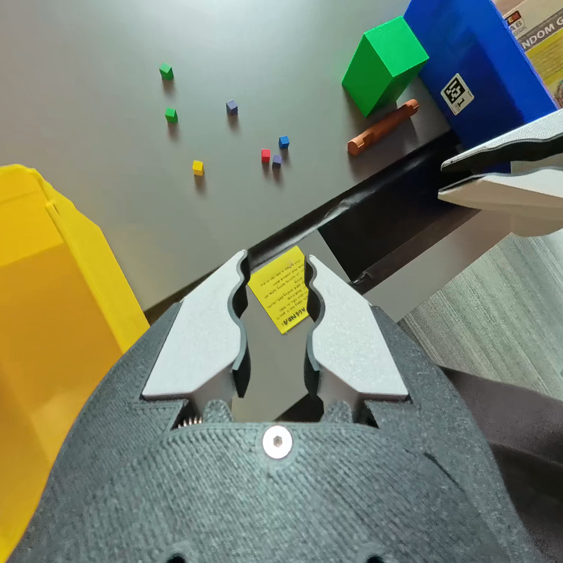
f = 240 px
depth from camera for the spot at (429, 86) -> around 34.6 cm
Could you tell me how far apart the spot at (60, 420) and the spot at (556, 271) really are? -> around 205.4 cm
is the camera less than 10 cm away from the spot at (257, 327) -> no
